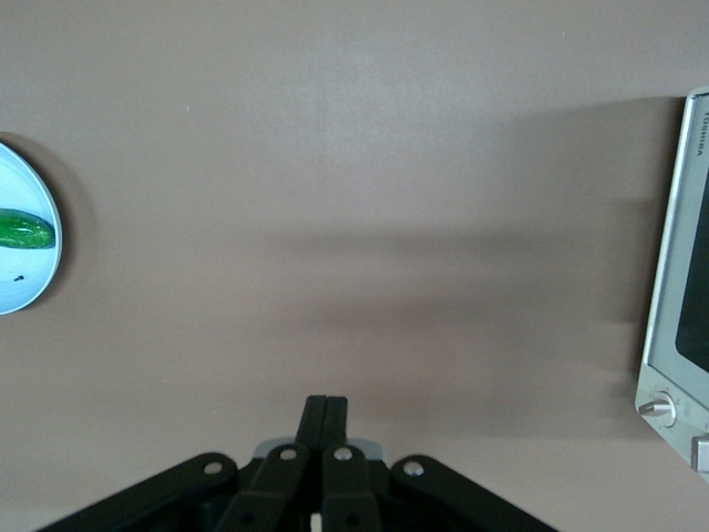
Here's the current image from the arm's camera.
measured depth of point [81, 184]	51.1 cm
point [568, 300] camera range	51.4 cm
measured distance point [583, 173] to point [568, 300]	15.1 cm
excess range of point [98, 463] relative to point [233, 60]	13.6 cm
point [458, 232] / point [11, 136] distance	54.0 cm
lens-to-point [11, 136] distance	50.2 cm
